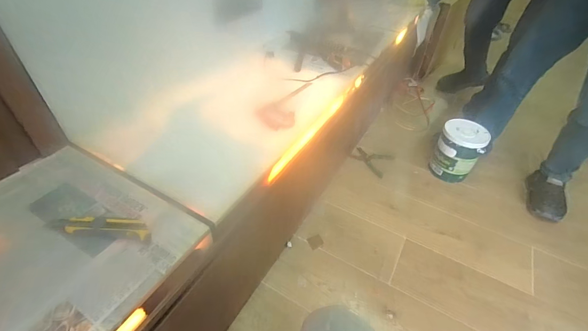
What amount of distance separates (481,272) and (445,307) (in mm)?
211

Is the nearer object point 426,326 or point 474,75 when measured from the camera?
point 426,326

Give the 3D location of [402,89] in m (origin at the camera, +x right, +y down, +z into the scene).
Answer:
(0.644, -0.448, 1.771)

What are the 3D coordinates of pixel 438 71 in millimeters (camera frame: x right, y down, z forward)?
(998, -645, 2056)

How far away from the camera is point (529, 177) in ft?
4.45

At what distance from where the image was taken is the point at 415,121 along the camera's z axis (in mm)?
1677

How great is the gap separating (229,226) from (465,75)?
189.0cm

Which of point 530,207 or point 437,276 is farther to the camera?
point 530,207

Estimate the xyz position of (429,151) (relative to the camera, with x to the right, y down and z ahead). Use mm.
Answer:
(705, -74, 1556)

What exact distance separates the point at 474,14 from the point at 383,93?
2.205 feet

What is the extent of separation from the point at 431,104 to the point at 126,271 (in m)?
1.79

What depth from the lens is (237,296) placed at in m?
0.83

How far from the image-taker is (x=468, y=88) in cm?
179.3

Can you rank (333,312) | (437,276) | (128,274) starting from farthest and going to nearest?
1. (437,276)
2. (128,274)
3. (333,312)

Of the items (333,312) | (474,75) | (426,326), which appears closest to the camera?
(333,312)

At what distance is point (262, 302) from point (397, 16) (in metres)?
1.49

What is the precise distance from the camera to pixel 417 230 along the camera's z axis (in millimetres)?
1110

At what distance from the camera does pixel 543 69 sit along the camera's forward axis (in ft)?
3.61

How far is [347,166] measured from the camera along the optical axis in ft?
4.46

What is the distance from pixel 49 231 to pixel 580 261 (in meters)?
1.52

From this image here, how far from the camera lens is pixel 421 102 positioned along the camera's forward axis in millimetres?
1744

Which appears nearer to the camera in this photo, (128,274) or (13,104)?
(128,274)

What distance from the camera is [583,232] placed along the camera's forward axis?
1124mm
